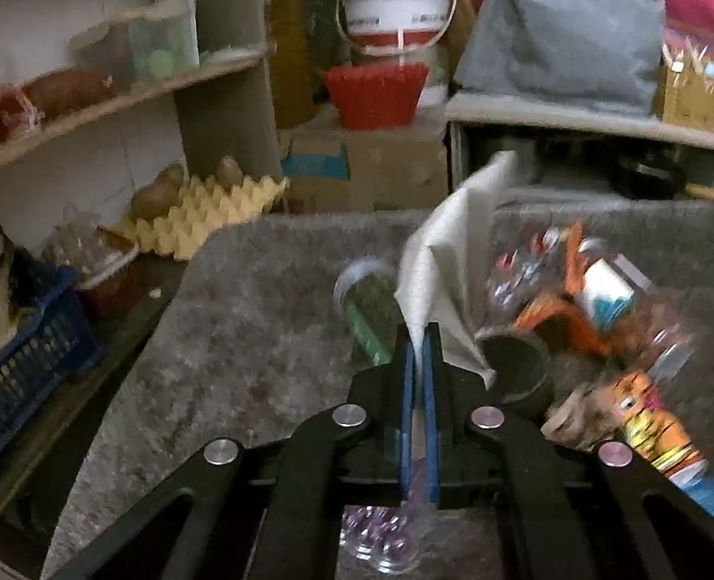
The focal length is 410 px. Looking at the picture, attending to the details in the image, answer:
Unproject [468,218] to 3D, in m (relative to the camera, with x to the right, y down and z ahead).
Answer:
(0.038, -0.024, 0.136)

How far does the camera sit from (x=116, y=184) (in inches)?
27.88

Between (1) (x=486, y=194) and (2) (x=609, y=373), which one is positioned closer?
(1) (x=486, y=194)

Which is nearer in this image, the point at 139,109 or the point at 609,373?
the point at 609,373

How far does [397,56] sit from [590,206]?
638 millimetres

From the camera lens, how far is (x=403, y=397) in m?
0.091

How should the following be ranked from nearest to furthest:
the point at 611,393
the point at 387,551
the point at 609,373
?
the point at 387,551 < the point at 611,393 < the point at 609,373

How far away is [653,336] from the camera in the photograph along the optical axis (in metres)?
0.230

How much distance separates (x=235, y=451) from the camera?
0.235 ft

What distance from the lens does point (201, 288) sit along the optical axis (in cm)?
42.5

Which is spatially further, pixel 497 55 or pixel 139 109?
pixel 497 55

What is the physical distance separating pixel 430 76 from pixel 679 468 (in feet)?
3.245

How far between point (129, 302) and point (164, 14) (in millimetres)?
433

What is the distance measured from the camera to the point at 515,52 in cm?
77.8

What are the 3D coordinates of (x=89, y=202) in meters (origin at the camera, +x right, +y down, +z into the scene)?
(-0.520, -0.144, 0.653)

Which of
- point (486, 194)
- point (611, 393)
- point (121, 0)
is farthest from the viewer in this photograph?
point (121, 0)

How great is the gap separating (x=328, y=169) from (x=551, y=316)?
2.043ft

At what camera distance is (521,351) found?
0.215 meters

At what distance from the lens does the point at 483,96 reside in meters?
0.862

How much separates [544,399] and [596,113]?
2.465 ft

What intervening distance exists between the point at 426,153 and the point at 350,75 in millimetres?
233

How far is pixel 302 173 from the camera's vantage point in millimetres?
824

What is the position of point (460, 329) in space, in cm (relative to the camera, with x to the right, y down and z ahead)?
(3.5, 1.4, 13.6)
